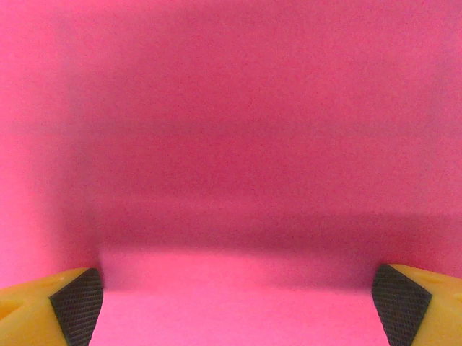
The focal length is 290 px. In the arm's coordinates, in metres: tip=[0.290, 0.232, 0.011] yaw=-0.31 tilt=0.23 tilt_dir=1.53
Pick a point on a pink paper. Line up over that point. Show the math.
Pink paper: pixel (231, 143)
Spot straight below the gripper: (237, 276)
Gap right in the image: about -0.001 m
Gap up in the image: about 0.045 m
Image right, in the arm's axes = (cos(yaw), sin(yaw)) = (cos(-0.31), sin(-0.31)) = (0.952, -0.305)
Image up, in the arm's axes = (-sin(yaw), cos(yaw)) = (0.305, 0.952)
Move = gap right * image right + gap up * image up = -0.001 * (0.952, -0.305) + 0.045 * (0.305, 0.952) = (0.013, 0.043) m
New position = tip + move = (0.290, 0.232) + (0.013, 0.043) = (0.303, 0.275) m
Distance to move = sqrt(0.013^2 + 0.043^2) = 0.045 m
Already lined up (within 0.02 m)? 0.045 >= 0.02, so no
